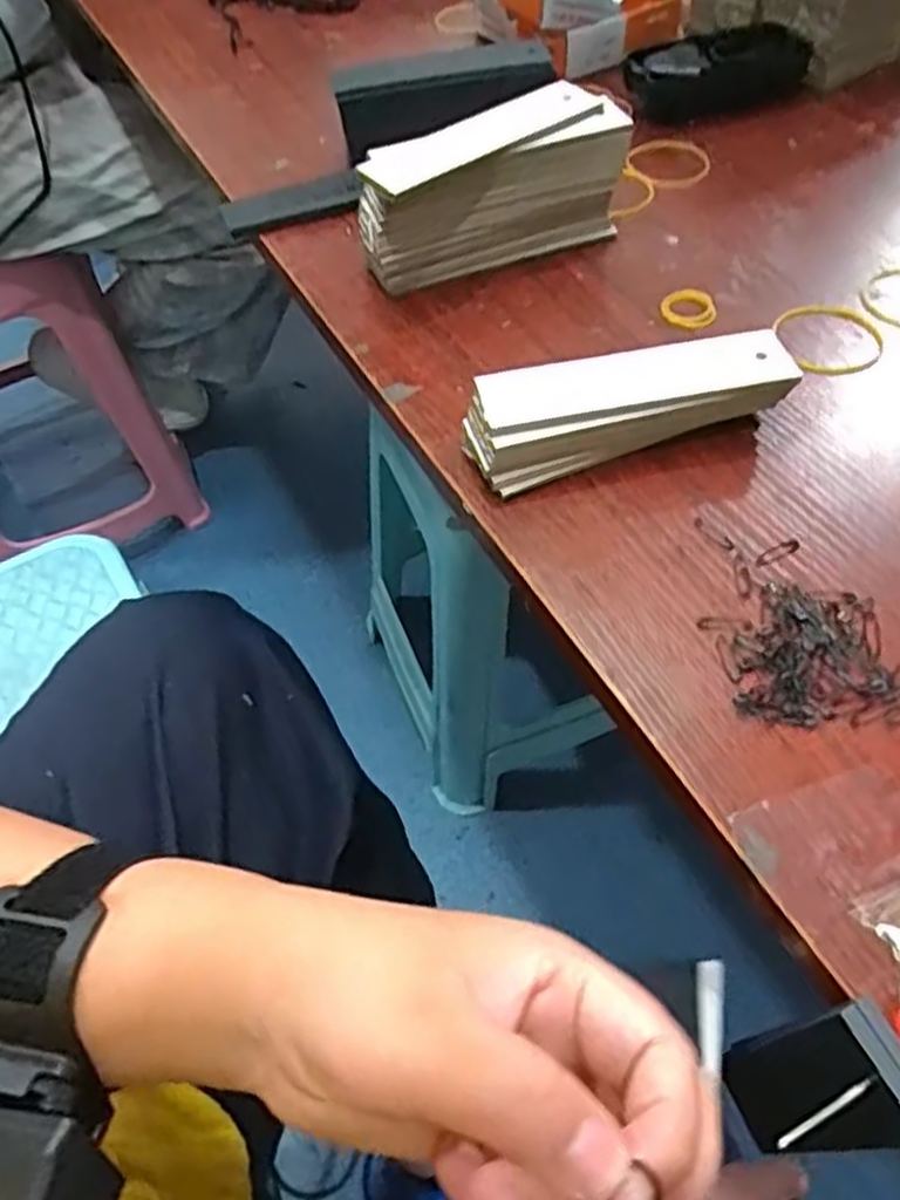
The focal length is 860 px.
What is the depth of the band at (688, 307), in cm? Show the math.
Edges: (659, 309), (716, 309)
Physical size ~ 2.7 cm
Size in pixels = 716 - 659 = 57 px
Distance from the camera = focal length * physical size / size in pixels = 860 * 2.7 / 57 = 40.7 cm
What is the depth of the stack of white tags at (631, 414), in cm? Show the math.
Edges: (463, 447), (780, 341)
Physical size ~ 13.7 cm
Size in pixels = sqrt((780 - 463)**2 + (447 - 341)**2) = 334 px
Distance from the camera = focal length * physical size / size in pixels = 860 * 13.7 / 334 = 35.3 cm
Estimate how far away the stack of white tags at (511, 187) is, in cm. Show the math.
Edges: (357, 220), (630, 145)
Physical size ~ 14.0 cm
Size in pixels = sqrt((630 - 357)**2 + (220 - 145)**2) = 283 px
Distance from the camera = focal length * physical size / size in pixels = 860 * 14.0 / 283 = 42.5 cm
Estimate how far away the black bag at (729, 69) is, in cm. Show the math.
Edges: (628, 91), (812, 55)
Physical size ~ 11.5 cm
Size in pixels = sqrt((812 - 628)**2 + (91 - 55)**2) = 187 px
Distance from the camera = focal length * physical size / size in pixels = 860 * 11.5 / 187 = 52.9 cm
